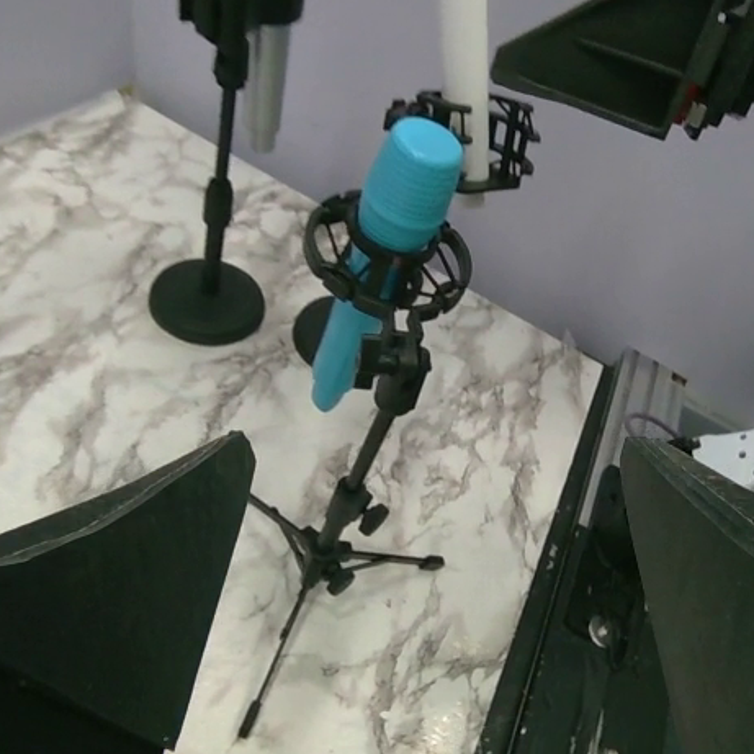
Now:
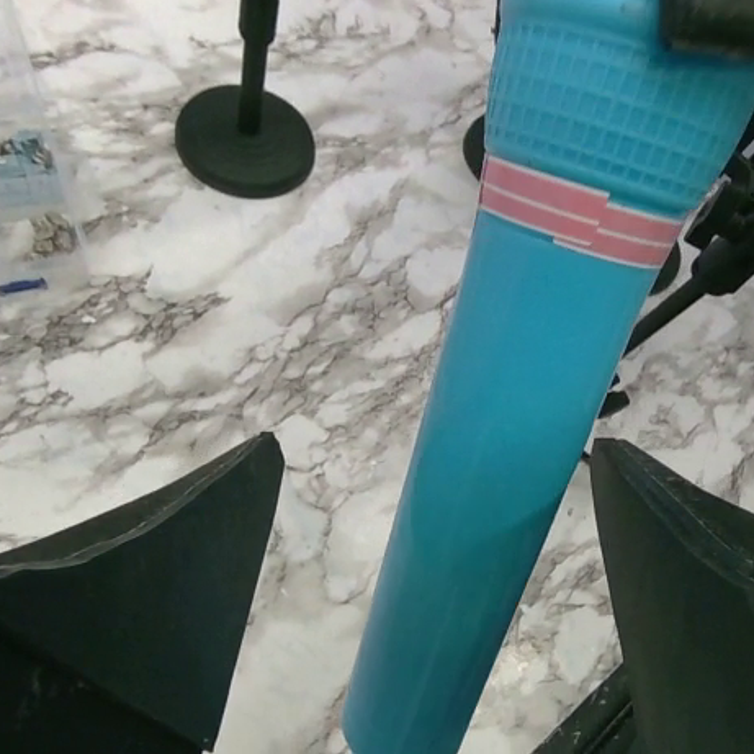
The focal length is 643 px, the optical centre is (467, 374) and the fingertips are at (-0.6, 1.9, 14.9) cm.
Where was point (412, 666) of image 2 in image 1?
out of view
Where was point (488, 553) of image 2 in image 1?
out of view
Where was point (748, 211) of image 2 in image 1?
[393, 346]
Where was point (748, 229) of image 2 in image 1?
[398, 362]
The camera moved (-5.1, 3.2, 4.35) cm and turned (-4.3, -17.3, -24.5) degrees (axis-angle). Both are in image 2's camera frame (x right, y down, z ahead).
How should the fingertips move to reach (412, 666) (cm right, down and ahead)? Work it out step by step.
In image 1: out of view, so can't triangulate
Depth ≈ 14.3 cm
Right of the camera = (x - centre x) · depth / focal length = (412 - 467) · 14.3 / 643 = -1.2 cm
Down from the camera = (y - centre y) · depth / focal length = (666 - 374) · 14.3 / 643 = 6.5 cm
From the fingertips = (right, down, depth) - fingertips = (-1.2, 6.5, 14.3) - (-0.6, 1.9, 14.9) = (-0.6, 4.6, -0.6) cm
Between the fingers? no
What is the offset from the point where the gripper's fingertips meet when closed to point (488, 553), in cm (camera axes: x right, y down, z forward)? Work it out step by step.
In image 1: out of view, so can't triangulate
Depth ≈ 12.9 cm
Right of the camera = (x - centre x) · depth / focal length = (488 - 467) · 12.9 / 643 = 0.4 cm
Down from the camera = (y - centre y) · depth / focal length = (553 - 374) · 12.9 / 643 = 3.6 cm
From the fingertips = (right, down, depth) - fingertips = (0.4, 3.6, 12.9) - (-0.6, 1.9, 14.9) = (1.0, 1.7, -2.0) cm
Between the fingers? maybe
